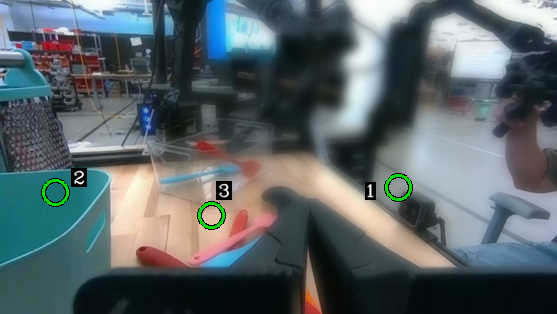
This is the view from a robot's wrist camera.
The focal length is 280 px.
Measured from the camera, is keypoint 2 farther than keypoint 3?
No
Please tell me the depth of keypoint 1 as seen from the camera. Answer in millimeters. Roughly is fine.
Approximately 2480 mm
